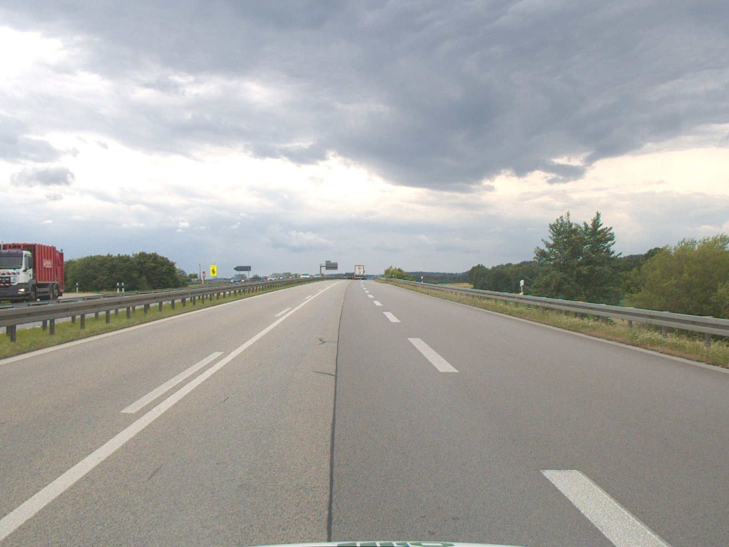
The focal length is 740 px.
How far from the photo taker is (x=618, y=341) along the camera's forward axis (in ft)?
55.2

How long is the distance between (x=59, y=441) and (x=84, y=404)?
182 cm

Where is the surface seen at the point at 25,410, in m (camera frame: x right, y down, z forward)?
(-3.65, 1.40, 7.88)

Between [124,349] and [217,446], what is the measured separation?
8.06m

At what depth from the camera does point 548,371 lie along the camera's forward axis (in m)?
11.6

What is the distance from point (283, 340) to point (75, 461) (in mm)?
10418

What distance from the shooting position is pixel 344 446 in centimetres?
637

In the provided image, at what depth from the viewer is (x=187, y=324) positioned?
20.4m

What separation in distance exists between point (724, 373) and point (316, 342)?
25.6 ft

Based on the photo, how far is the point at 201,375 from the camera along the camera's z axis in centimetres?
1047

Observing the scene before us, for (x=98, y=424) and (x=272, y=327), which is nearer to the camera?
(x=98, y=424)

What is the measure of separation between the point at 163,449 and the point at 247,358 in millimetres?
6372

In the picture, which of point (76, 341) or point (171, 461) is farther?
point (76, 341)

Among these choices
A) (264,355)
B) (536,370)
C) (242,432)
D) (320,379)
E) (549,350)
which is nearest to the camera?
(242,432)

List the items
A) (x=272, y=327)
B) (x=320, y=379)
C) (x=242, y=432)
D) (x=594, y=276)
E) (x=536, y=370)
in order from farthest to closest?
(x=594, y=276), (x=272, y=327), (x=536, y=370), (x=320, y=379), (x=242, y=432)

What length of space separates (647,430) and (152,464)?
15.3 ft

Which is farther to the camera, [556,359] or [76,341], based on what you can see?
[76,341]

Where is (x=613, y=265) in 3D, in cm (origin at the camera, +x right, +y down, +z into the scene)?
(1462, -43, 4345)

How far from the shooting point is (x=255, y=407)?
26.9 feet

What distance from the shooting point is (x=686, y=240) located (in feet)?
82.8

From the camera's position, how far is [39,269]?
45.1 m

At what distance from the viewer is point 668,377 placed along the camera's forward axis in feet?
36.2

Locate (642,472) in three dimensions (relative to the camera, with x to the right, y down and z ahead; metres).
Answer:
(2.15, 1.46, 5.72)
